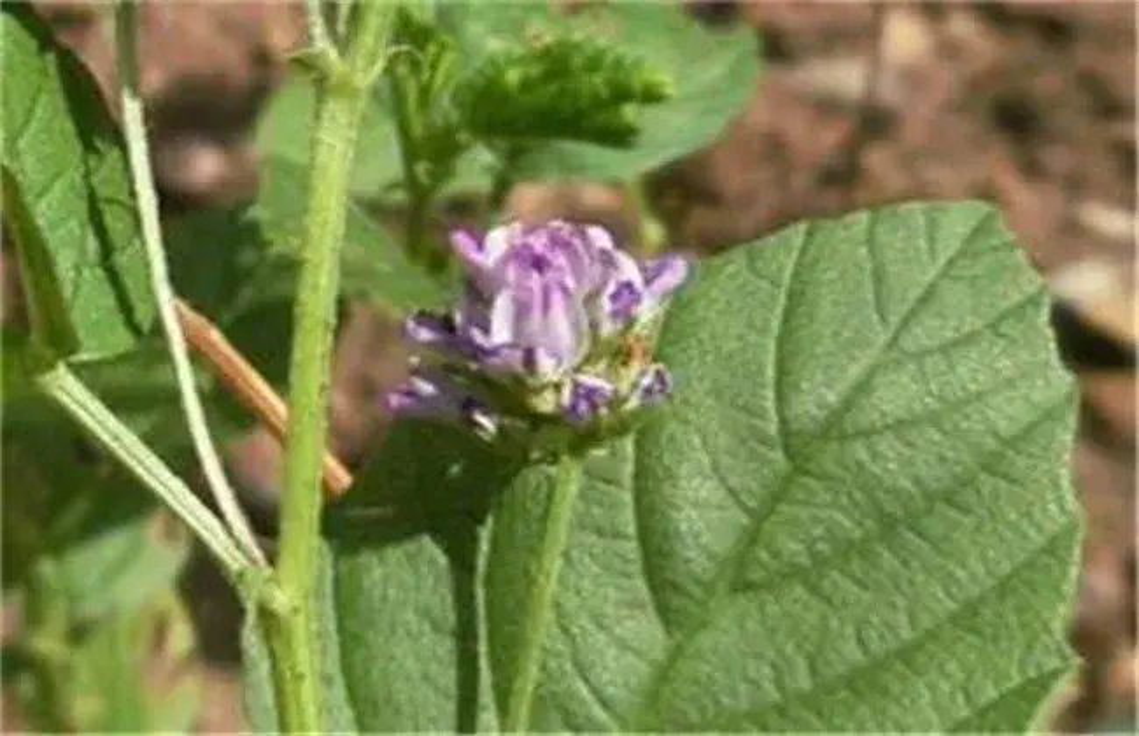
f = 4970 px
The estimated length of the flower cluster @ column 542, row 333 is 1.9 centimetres.
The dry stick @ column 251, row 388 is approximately 0.2 centimetres in width.
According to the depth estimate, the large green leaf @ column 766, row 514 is 30.5 centimetres from the camera.
